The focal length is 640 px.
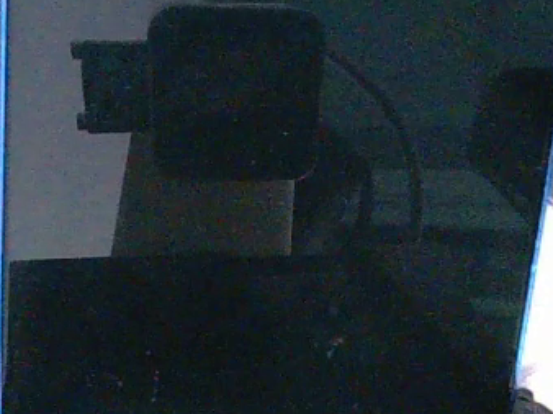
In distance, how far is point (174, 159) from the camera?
0.08 m

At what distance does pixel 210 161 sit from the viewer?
0.08m

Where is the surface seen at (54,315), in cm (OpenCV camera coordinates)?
(-2.9, 1.4, 8.2)

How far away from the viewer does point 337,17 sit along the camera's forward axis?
3.21 inches

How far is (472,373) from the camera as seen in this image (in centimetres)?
9.0

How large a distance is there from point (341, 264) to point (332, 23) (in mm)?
31

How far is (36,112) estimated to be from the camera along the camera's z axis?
0.08 m

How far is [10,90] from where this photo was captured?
0.08 meters

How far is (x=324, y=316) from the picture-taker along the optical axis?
8.7 cm

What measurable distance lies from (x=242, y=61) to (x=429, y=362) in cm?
4.8

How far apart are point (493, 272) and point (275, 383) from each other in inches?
1.31

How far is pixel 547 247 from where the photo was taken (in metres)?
0.19

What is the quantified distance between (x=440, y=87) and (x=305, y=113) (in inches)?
0.72

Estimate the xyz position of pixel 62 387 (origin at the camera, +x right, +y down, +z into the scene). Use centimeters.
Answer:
(-2.8, 2.4, 8.3)

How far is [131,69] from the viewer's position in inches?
3.09

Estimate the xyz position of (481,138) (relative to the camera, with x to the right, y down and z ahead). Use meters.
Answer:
(0.027, -0.009, 0.087)
